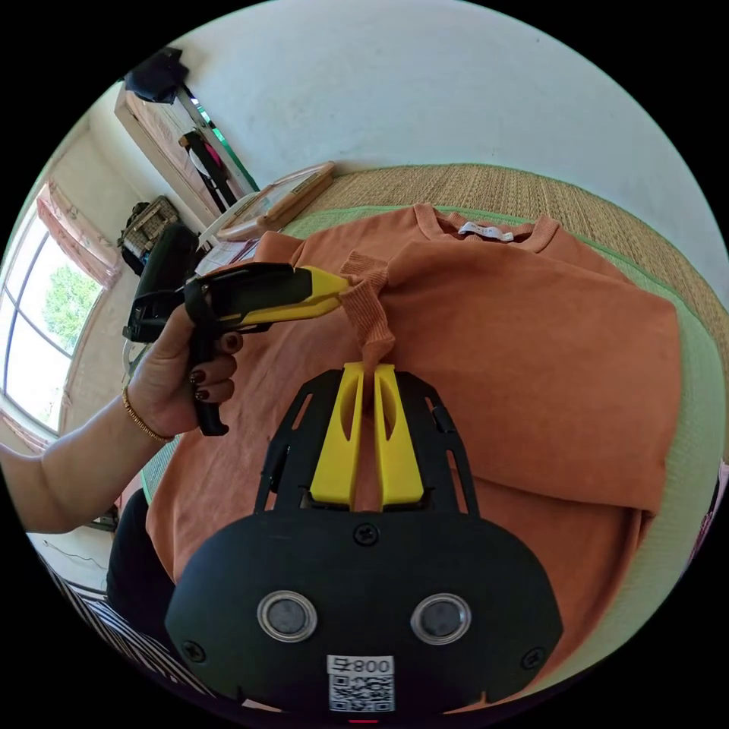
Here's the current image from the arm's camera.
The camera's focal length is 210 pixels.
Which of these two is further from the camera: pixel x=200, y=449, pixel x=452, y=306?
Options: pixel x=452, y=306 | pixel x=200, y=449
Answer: pixel x=200, y=449
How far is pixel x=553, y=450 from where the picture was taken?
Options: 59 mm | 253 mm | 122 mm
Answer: 122 mm
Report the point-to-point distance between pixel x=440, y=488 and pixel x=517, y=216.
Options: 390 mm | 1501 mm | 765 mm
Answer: 390 mm
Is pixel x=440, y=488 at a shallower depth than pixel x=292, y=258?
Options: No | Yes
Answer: Yes
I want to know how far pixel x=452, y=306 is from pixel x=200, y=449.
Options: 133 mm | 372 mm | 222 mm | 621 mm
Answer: 372 mm
